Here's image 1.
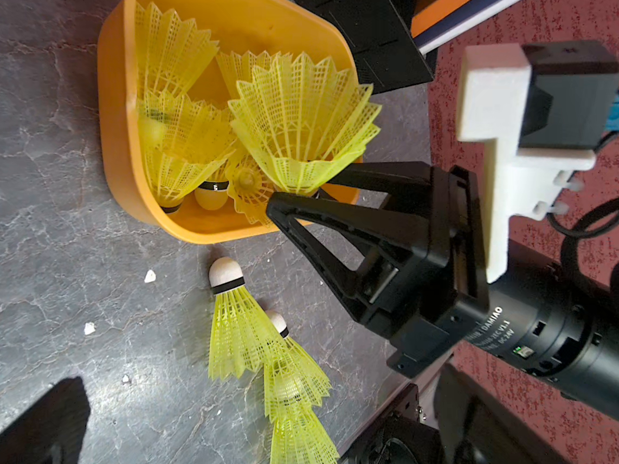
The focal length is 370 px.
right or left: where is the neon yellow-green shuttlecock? left
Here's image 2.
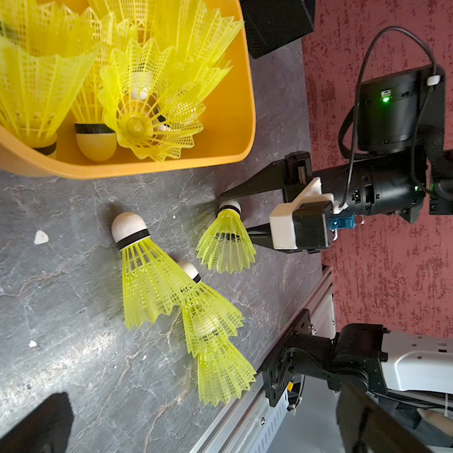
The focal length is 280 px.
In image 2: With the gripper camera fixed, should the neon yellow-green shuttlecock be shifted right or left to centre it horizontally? right
